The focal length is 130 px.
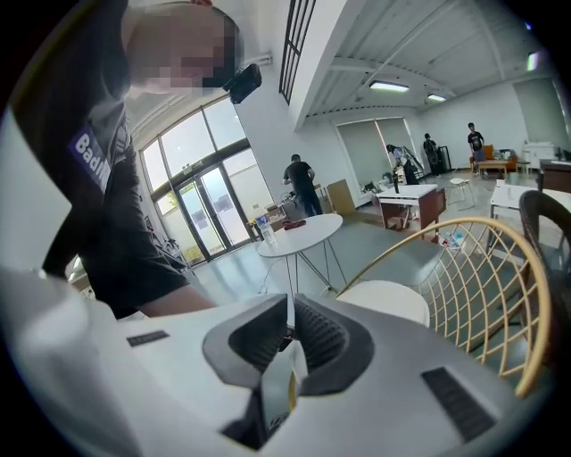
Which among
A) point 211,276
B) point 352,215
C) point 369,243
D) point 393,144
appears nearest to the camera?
point 369,243

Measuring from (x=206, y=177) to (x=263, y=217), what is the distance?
11.787 ft

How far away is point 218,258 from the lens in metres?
3.627

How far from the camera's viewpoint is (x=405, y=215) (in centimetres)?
144.1

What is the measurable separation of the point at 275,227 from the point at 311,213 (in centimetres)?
78.8

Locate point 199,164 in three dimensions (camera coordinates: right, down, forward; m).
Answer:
(-2.473, -1.713, 3.069)

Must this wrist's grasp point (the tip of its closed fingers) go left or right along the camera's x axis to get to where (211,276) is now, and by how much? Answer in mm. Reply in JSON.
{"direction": "left", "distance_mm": 1714}

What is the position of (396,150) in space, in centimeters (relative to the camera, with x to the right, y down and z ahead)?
(298.3, -216.5, 288.6)

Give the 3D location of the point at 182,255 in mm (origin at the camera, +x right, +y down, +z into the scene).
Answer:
(-3308, 868, 3448)

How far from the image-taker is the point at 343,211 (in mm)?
3441

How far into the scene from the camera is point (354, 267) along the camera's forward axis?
1.215 m

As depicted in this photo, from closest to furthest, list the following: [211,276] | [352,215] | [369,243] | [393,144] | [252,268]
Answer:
[369,243], [252,268], [211,276], [352,215], [393,144]

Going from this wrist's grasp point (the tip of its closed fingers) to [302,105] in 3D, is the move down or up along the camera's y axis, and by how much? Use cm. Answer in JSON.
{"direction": "up", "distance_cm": 235.0}

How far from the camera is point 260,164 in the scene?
3.153 metres

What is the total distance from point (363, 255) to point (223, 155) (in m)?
3.845

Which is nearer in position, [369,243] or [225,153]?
[369,243]

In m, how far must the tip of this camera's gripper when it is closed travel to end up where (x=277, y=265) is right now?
2.056

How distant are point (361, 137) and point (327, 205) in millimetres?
2565

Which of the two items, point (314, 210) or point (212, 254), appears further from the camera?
point (212, 254)

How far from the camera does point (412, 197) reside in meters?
1.021

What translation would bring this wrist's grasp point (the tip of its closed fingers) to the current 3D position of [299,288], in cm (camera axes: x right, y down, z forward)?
(10.4, 59.6, 124.6)

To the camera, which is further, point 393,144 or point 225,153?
point 393,144

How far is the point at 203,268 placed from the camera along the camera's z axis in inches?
130.27

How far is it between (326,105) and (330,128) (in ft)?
2.161

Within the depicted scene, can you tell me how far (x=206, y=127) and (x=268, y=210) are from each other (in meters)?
3.044

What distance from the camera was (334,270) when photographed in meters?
1.317

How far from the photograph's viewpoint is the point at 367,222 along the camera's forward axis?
7.122 feet
